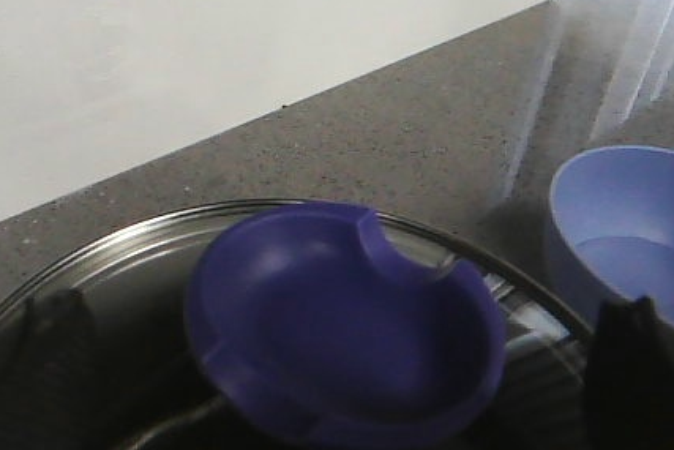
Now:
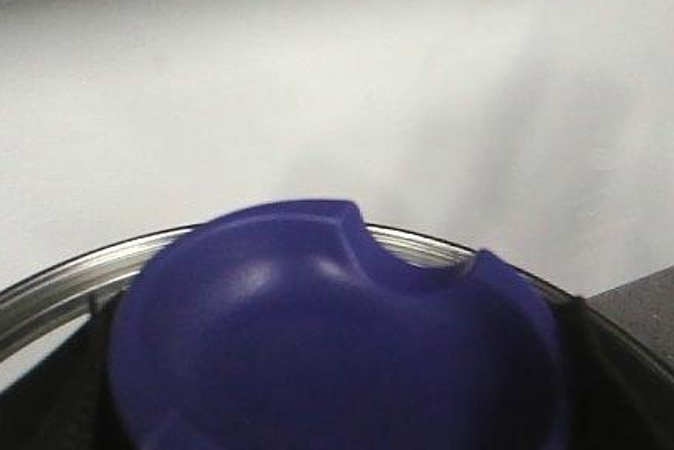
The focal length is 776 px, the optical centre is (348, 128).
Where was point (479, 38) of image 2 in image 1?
out of view
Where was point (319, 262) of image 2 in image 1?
moved
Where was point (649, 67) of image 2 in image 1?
out of view
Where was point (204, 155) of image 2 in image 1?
out of view
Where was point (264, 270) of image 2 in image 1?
moved
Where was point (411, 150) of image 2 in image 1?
out of view
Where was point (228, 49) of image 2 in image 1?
out of view
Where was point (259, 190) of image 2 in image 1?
out of view
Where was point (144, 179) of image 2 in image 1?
out of view
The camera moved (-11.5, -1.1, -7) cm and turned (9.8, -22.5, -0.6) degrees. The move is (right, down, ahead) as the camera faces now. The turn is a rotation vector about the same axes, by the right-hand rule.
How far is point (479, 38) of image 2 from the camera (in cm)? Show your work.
Match in image 1: out of view, so can't triangulate
Depth by eye ≈ 41.1 cm
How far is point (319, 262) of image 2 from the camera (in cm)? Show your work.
Match in image 1: it moved, so can't triangulate
Depth by eye ≈ 12.1 cm
